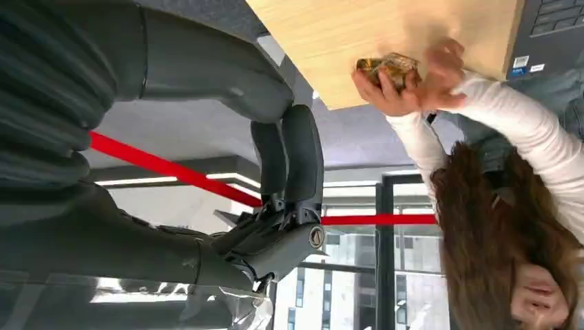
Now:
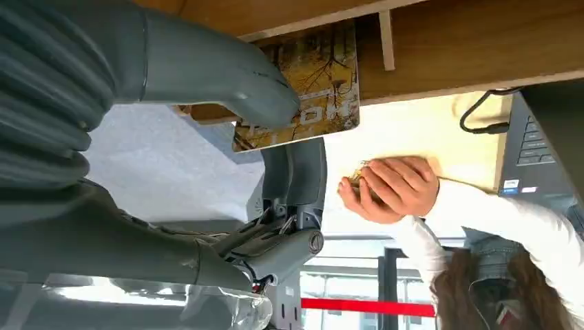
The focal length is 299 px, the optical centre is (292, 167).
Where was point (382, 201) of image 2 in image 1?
[394, 91]
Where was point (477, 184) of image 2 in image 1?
[484, 72]
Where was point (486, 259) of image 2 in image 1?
[485, 156]
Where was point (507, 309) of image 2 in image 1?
[500, 198]
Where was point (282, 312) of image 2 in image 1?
hidden
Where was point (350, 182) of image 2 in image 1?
[363, 75]
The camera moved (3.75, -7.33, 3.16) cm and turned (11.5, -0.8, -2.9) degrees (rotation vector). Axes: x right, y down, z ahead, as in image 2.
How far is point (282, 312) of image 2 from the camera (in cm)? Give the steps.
In image 1: hidden, so can't triangulate
Depth ≈ 111.2 cm
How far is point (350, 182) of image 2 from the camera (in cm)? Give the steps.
In image 1: (363, 75)
Lens distortion: small
Without the rotation = (363, 75) rotated by (-11.5, 0.8, 2.9) degrees = (368, 141)
Disparity in y = 141 − 182 = -41 px
Pixels from centre = 141 − 167 = -26 px
Depth = (focal length × move down − pixels from centre × move ahead) / disparity = (299 × (-7.33) − (-26) × 3.16) / (-41) = (-2191.67 − (-82.16)) / (-41) = -2109.51 / (-41) = 51.5 cm
